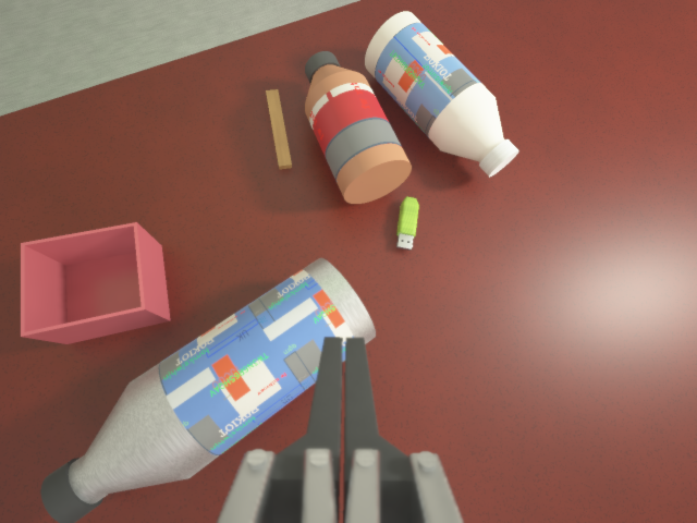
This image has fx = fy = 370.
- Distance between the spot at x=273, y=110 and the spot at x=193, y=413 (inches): 10
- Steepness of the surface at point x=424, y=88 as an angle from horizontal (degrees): 51
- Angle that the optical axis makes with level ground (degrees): 71
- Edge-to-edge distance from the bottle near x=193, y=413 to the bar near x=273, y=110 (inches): 4
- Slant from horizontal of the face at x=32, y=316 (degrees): 90
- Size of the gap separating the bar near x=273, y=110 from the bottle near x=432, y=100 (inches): 3
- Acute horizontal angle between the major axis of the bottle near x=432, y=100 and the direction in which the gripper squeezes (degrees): 52
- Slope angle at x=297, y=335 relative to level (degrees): 10
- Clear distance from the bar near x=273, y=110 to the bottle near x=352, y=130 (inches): 1
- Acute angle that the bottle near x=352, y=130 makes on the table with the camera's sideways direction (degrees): 67
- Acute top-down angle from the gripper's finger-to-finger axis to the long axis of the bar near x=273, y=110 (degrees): 77
